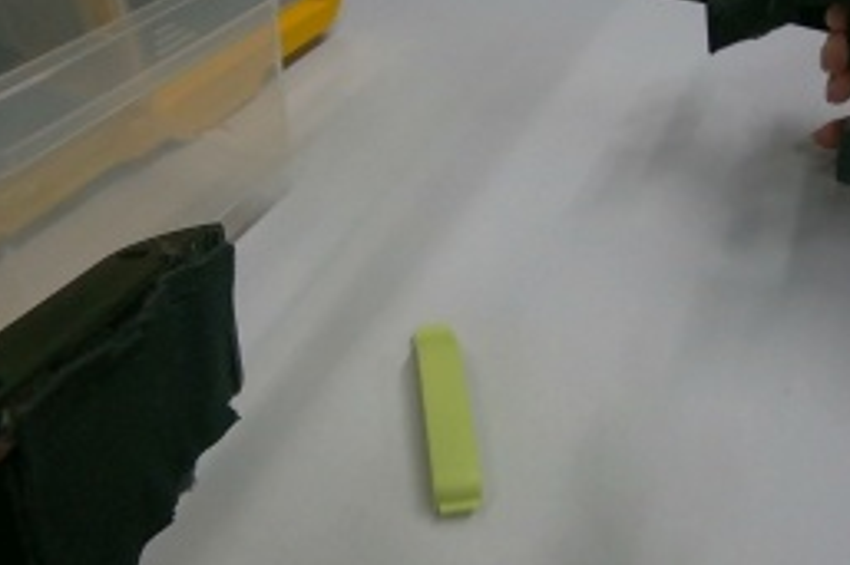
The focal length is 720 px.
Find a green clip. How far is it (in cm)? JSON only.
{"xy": [444, 421], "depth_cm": 20.4}
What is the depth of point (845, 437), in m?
0.226
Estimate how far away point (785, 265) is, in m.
0.286
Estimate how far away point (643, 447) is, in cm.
21.6
